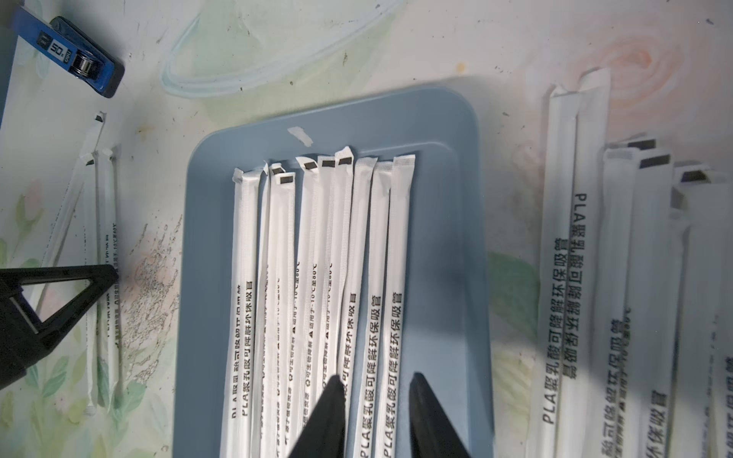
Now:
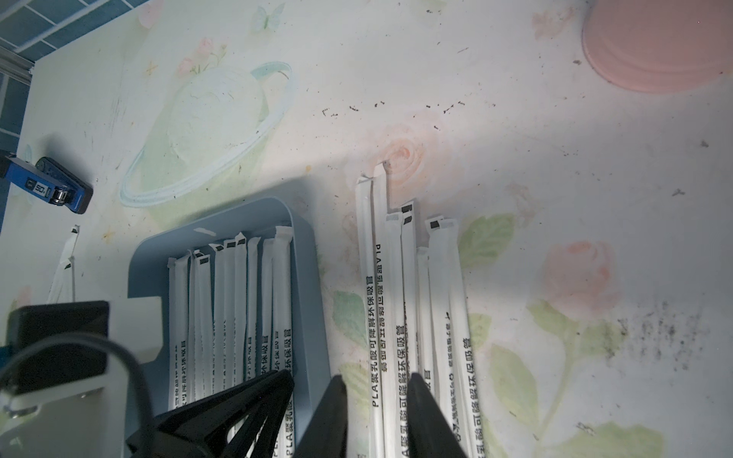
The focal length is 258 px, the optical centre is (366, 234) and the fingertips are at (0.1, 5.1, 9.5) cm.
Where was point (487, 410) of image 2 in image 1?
out of view
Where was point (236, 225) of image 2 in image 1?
[345, 134]
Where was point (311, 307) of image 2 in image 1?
[467, 269]
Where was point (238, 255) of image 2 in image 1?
[338, 180]
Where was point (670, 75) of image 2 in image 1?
out of view
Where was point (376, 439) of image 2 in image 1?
out of view
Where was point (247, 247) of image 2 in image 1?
[354, 170]
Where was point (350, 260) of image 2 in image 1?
[520, 211]
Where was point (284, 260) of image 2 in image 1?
[403, 200]
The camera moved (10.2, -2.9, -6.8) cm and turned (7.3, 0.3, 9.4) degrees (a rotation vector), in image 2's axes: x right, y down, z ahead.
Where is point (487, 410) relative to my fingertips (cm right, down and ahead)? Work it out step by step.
Same point in image 1: out of view, so can't triangulate
Estimated depth ≈ 17.4 cm
Right of the camera ≈ 8.1 cm
Down from the camera ≈ 11.1 cm
Offset = (right, down, depth) - fingertips = (8.1, 11.1, 17.4) - (0.1, 5.1, 9.5) = (8.0, 6.0, 7.9) cm
Would the fingertips close on that exact spot? no
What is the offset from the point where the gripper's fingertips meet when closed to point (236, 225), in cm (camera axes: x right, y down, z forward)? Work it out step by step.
Same point in image 1: (345, 134)
Lens distortion: small
Without the rotation = (345, 134) rotated by (-7.3, -0.3, -9.4) degrees = (332, 175)
Shift in x = 332 - 236 = 96 px
Pixels from centre = 332 - 366 = -34 px
Depth = (focal length · move right - pixels from centre · move ahead) / shift = (258 · 10.2 - (-34) · (-6.8)) / 96 = (2631.6 - 231.2) / 96 = 2400.4 / 96 = 25.0 cm
Right of the camera = (x - centre x) · depth / focal length = (236 - 366) · 25.0 / 258 = -12.6 cm
Down from the camera = (y - centre y) · depth / focal length = (225 - 234) · 25.0 / 258 = -0.9 cm
Offset = (right, down, depth) - fingertips = (-12.6, -0.9, 25.0) - (0.1, 5.1, 9.5) = (-12.7, -6.0, 15.5) cm
Would the fingertips close on that exact spot? no
